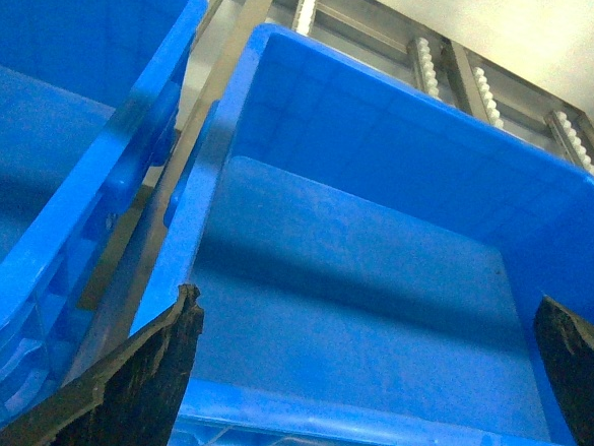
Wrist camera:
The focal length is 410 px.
**Question:** In a straight line, how far is the shallow blue plastic tray at column 373, row 247 from the fingertips? (in cm)
**Answer:** 38.4 centimetres.

